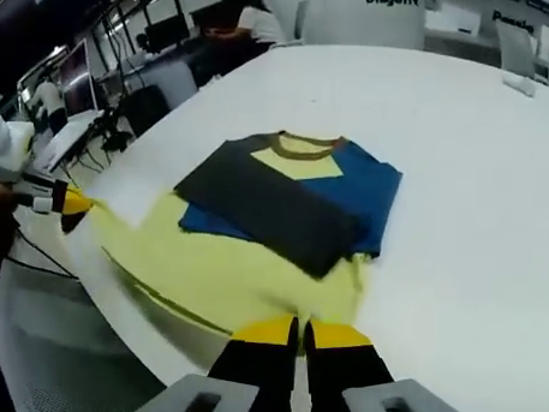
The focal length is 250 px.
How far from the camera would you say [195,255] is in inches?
12.80

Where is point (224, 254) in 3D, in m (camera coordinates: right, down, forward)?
(-0.065, 0.061, 0.317)

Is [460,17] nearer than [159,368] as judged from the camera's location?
No

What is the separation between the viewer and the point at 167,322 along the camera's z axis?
26.7 centimetres

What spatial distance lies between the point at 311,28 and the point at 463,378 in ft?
8.539

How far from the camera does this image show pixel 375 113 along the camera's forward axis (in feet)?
1.532

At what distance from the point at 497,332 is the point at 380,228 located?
0.619 feet

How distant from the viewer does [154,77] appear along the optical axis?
2118 millimetres

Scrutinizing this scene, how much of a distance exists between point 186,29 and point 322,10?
1612 millimetres

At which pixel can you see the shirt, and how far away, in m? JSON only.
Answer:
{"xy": [224, 267], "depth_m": 0.303}

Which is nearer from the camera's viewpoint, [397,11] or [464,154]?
[464,154]

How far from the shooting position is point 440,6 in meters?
1.222

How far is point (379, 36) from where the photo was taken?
78.34 inches

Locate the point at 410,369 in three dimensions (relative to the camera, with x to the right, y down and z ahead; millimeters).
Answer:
(121, 153, 173)

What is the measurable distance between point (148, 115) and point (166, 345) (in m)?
2.613

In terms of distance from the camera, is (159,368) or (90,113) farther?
(90,113)

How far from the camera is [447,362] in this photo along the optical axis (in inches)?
6.44

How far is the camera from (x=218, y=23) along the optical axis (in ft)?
6.172
